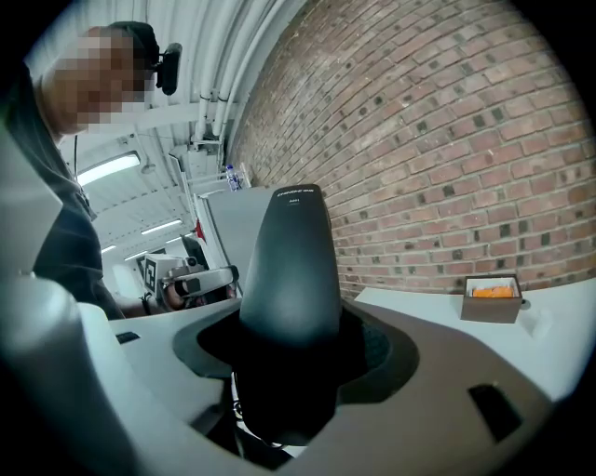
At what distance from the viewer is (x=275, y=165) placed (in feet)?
3.468

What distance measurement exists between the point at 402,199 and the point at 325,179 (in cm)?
40.8

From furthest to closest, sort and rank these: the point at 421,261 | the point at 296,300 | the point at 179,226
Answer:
the point at 179,226
the point at 421,261
the point at 296,300

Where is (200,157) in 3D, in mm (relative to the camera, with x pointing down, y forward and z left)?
(-1091, 1647, 1382)

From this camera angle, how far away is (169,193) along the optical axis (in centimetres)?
245.3

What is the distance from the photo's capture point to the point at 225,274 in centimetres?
18.6

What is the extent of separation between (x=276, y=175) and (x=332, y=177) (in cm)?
56.4

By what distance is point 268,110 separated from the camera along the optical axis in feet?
2.907

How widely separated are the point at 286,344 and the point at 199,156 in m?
2.369

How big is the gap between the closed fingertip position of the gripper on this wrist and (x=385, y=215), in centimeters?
60.6

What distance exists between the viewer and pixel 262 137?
42.28 inches

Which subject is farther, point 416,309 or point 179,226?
point 179,226

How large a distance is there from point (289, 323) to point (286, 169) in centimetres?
103.7

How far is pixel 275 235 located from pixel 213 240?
636mm

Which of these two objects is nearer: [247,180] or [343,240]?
[343,240]

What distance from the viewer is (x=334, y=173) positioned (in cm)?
68.0

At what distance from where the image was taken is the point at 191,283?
0.174m

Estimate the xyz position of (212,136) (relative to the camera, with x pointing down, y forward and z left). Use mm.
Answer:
(-1221, 1401, 1053)

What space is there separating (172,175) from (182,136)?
1.085 m

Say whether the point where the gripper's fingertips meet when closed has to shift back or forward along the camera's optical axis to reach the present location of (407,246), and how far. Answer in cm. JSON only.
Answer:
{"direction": "forward", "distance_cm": 40.0}

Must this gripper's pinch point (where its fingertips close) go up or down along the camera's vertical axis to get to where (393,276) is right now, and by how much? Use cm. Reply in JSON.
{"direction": "down", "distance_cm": 15.8}

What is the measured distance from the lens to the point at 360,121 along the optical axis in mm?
476

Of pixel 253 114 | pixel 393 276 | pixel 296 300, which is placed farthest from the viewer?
pixel 253 114

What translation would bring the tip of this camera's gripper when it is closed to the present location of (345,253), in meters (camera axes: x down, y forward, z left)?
(0.064, 0.684, -0.294)

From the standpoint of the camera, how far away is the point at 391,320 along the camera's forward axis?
6.6cm

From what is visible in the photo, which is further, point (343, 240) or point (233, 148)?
point (233, 148)

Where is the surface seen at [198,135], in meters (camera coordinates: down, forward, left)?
(-1.148, 1.244, 1.144)
